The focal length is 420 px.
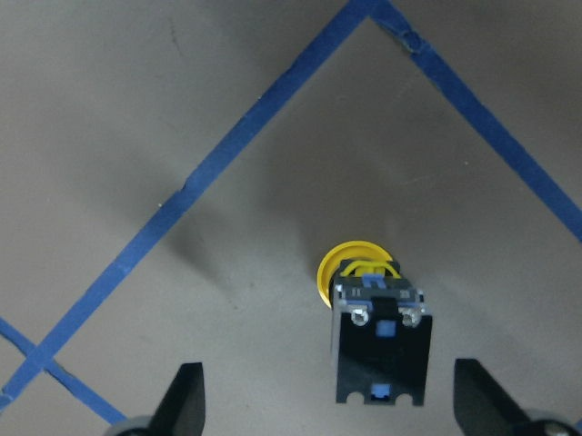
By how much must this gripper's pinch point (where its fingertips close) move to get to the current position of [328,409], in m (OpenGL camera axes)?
(0.006, -0.044, -0.066)

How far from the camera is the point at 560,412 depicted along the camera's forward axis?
225 millimetres

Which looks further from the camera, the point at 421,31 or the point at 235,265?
the point at 235,265

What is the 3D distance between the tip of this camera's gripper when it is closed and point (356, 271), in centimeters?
4.0

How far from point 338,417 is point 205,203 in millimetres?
135

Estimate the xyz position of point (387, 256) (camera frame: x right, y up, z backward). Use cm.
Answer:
(4.5, -1.8, -20.3)

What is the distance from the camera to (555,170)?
0.643 feet

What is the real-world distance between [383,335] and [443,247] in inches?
3.37

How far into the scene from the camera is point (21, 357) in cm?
22.2

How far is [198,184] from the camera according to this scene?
0.200 metres

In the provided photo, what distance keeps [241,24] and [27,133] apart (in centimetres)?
11.1

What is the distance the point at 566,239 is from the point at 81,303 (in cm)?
24.3

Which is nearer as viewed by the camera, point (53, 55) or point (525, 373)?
point (53, 55)

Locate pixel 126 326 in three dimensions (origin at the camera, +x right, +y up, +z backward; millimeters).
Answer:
(-86, -55, -217)

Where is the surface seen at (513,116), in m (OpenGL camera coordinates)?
(0.100, 0.047, -0.191)

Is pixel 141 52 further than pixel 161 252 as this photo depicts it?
No

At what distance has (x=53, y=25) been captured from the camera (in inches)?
7.29

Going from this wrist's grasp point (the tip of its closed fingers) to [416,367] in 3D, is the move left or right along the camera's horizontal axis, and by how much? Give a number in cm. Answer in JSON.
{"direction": "right", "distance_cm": 2.8}

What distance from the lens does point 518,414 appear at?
0.363ft

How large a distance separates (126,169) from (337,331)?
0.126 metres

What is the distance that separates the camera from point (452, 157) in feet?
0.641

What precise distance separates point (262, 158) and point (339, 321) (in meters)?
0.091

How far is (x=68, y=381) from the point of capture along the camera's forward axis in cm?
22.5

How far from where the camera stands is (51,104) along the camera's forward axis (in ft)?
0.632

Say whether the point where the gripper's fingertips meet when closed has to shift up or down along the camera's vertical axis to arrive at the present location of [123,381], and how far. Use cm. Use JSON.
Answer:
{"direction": "down", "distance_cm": 2.9}
